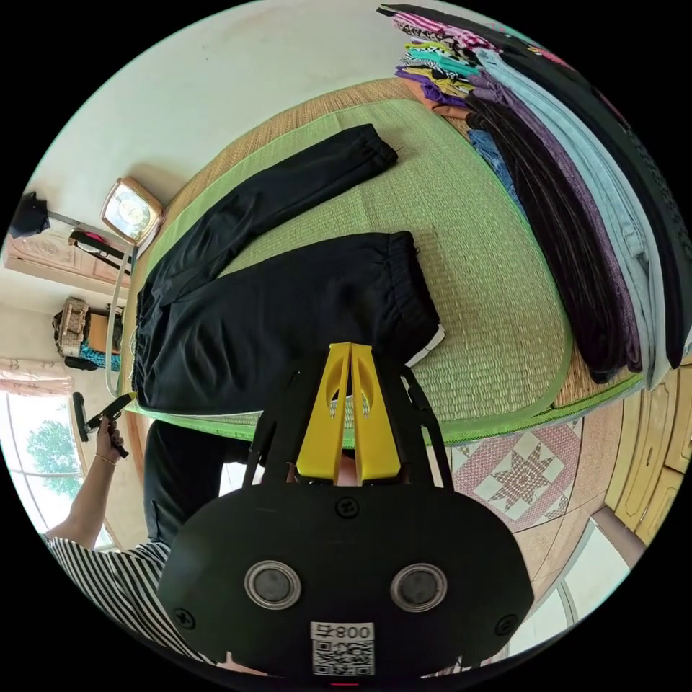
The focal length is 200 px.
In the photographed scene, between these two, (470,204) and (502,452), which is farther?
(502,452)

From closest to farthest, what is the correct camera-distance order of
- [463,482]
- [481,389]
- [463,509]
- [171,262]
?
[463,509] → [481,389] → [171,262] → [463,482]

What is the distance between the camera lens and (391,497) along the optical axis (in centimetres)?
4.6

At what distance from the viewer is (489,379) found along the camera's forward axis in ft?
0.612

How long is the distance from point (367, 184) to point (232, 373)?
376 millimetres

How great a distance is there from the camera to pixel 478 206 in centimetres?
19.8

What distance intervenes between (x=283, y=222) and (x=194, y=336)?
0.284 meters

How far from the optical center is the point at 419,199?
230mm

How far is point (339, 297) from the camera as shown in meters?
0.245

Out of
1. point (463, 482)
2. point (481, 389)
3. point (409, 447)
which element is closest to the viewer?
point (409, 447)

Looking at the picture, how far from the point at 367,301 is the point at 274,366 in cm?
15.0

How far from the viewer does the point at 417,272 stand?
0.707 feet

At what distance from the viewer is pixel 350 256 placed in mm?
246

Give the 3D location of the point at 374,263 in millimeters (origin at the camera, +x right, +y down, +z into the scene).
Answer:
(39, -110, 232)

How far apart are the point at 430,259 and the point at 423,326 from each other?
91mm

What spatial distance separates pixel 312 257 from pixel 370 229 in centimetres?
9.2

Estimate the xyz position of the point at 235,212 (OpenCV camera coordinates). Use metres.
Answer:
(-0.250, -0.326, 0.363)

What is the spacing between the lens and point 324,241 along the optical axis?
267mm

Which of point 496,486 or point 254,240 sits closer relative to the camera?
point 254,240

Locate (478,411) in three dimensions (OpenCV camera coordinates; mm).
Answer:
(149, 64, 187)

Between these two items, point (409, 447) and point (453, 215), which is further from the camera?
point (453, 215)

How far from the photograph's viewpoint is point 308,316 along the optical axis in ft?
0.846

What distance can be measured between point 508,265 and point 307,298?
26.3 cm
